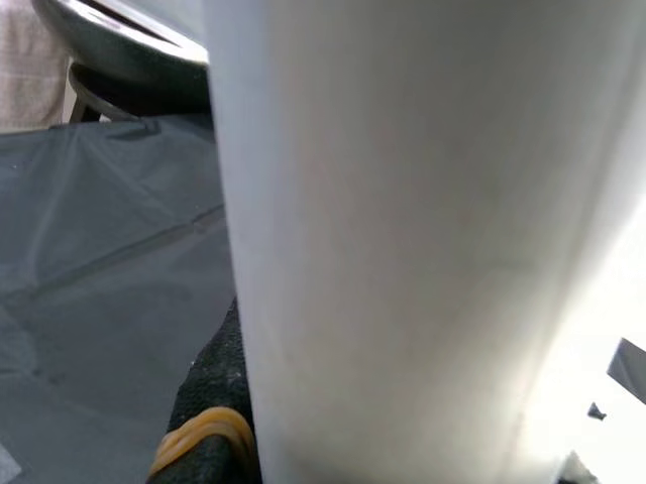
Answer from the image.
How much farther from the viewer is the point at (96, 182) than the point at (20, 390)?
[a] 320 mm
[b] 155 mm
b
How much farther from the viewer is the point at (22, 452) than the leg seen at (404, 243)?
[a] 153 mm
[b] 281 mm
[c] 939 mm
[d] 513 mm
a
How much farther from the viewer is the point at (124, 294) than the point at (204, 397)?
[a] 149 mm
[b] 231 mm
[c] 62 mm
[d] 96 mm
b
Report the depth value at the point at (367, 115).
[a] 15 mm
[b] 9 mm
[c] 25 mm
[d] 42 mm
d
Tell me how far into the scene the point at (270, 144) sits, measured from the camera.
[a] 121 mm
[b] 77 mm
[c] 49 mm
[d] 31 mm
c
